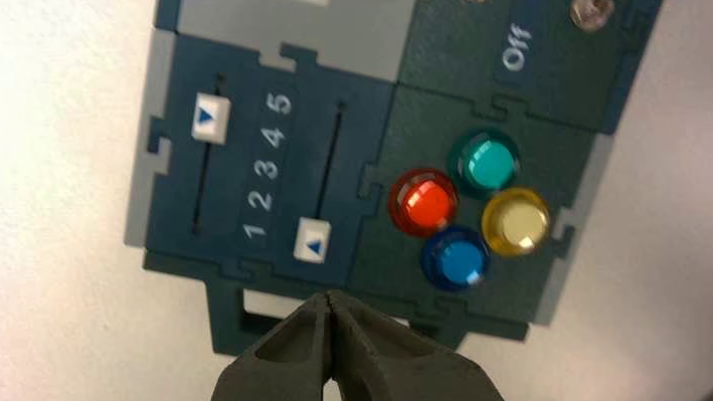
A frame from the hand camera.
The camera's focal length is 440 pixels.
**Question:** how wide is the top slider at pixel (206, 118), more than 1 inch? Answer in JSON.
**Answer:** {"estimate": false}

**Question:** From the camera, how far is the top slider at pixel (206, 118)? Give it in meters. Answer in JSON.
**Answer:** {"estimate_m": 0.181}

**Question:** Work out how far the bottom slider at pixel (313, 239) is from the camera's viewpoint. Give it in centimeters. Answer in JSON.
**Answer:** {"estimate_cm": 19.5}

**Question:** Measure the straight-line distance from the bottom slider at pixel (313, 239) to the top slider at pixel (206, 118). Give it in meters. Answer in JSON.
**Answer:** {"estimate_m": 0.069}

